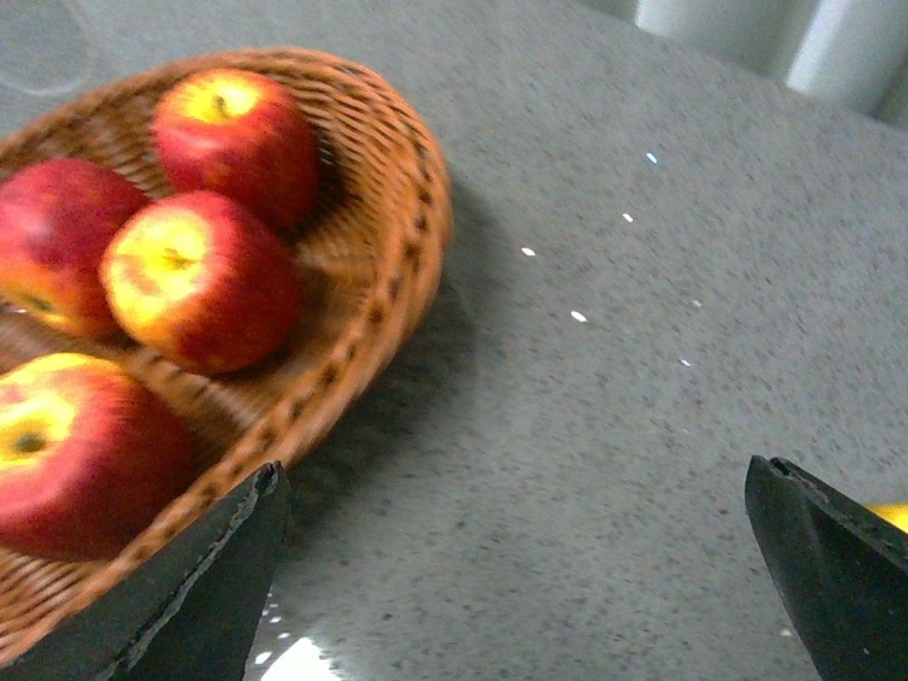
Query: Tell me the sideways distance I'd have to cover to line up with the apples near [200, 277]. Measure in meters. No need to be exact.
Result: 0.10 m to the left or so.
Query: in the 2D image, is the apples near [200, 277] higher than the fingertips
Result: Yes.
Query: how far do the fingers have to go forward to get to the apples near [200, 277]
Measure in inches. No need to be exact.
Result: The apples near [200, 277]: 5 in.
